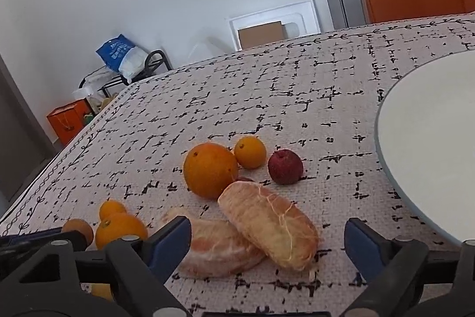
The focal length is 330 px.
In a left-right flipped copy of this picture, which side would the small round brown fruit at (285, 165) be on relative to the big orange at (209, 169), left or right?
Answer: left
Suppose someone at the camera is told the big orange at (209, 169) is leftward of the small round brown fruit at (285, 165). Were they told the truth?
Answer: yes
